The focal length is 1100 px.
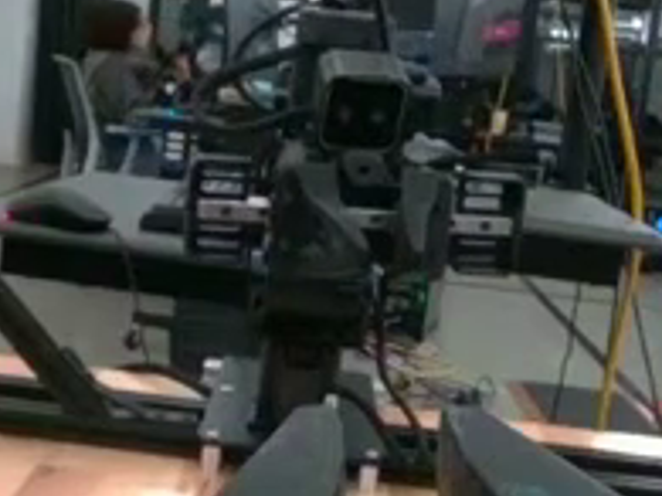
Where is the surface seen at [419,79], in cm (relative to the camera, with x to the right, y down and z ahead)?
(4.9, -9.4, 62.0)

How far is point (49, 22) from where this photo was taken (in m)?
5.282

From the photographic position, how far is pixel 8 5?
529.6 centimetres

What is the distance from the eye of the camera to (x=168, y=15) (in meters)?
5.206

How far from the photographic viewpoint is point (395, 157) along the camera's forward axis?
2.013 ft

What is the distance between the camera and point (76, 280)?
1221 mm

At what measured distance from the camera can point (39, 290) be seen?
125.7 cm

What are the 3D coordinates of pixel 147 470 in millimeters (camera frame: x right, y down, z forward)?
(-123, 148, 725)

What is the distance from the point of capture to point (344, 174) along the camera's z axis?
607 millimetres

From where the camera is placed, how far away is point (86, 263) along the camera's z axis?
3.968ft

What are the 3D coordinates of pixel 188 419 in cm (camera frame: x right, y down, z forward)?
(-10.4, 12.3, 78.6)

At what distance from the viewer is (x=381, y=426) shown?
779mm
